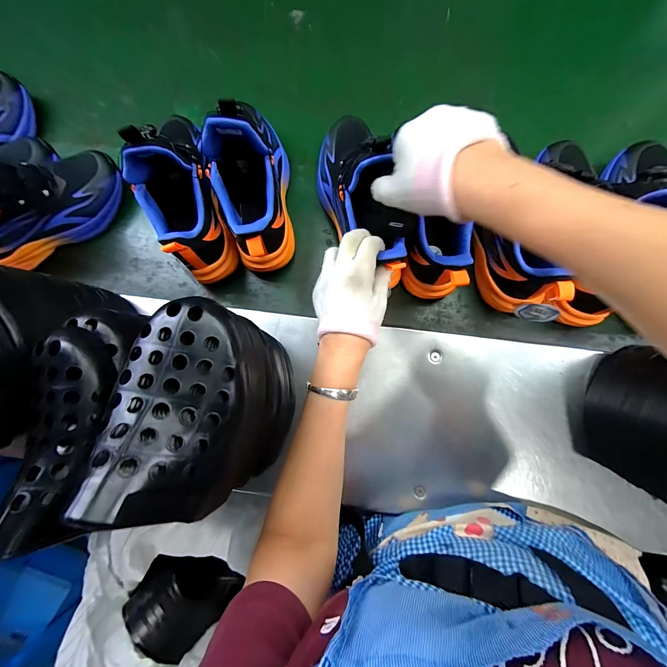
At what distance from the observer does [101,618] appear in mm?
581

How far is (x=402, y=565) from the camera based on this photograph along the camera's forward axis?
0.29 meters

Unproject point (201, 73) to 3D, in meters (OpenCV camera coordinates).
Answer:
(-0.220, -0.434, 0.501)

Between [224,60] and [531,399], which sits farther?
[224,60]

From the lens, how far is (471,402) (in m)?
0.39

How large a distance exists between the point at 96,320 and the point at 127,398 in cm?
8.8

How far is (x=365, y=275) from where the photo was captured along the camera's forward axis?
305 millimetres

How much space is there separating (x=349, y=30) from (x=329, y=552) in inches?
29.21

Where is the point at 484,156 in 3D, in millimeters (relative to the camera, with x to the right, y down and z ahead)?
(99, -117, 199)

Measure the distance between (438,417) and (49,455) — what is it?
38.6 cm

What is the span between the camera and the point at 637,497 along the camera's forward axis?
376 millimetres

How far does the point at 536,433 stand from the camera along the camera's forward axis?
15.14 inches

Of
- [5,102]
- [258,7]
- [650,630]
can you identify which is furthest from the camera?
[258,7]

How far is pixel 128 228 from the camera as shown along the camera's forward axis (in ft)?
1.56

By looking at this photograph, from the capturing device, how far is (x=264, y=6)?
52.5 centimetres

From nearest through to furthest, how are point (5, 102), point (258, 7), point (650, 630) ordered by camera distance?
point (650, 630)
point (5, 102)
point (258, 7)

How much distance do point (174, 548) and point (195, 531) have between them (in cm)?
3.8

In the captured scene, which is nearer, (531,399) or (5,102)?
(531,399)

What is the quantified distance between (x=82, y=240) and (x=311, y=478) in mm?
487

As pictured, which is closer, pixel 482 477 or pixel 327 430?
pixel 327 430

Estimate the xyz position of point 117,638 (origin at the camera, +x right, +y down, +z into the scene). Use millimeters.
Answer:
(-392, 554, 546)

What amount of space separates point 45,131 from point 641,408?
3.056 ft

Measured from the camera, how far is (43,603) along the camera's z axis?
0.87 m
